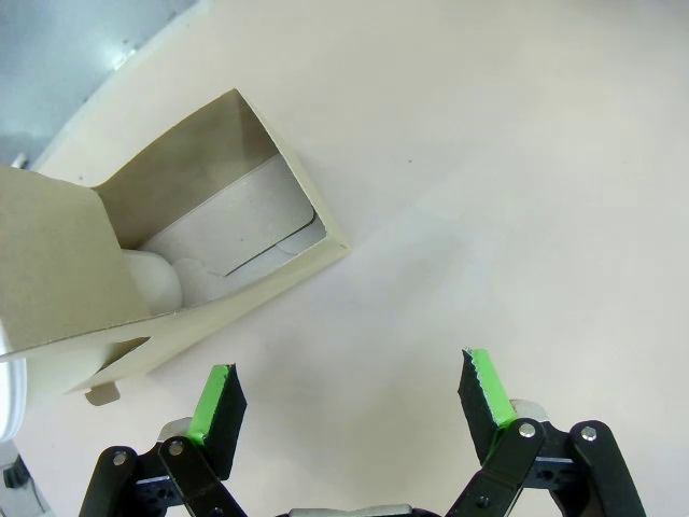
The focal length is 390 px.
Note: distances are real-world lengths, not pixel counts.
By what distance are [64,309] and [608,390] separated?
0.304m

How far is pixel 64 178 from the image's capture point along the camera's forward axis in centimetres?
28.4

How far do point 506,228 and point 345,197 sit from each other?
10.5 cm

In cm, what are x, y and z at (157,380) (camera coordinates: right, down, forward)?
(-13.8, 8.6, 25.7)

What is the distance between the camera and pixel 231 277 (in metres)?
0.254

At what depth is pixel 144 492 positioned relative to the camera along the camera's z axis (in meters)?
0.085

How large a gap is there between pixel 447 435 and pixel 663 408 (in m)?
0.173

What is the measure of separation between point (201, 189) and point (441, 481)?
0.818ft

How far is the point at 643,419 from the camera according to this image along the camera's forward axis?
0.207 metres

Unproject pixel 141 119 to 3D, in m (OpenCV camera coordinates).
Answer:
(-0.167, -0.119, 0.276)

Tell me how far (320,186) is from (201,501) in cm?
20.6

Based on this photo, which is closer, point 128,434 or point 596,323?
point 596,323

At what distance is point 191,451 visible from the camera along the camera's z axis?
0.091m

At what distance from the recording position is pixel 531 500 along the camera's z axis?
215mm

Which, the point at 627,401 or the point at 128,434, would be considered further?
the point at 128,434

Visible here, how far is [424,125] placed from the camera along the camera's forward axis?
0.801ft

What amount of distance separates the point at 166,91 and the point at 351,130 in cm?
16.1

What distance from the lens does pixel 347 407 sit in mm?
238

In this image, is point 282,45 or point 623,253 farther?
point 282,45

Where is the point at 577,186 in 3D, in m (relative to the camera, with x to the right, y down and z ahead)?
(0.157, -0.052, 0.227)

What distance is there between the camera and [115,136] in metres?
0.278
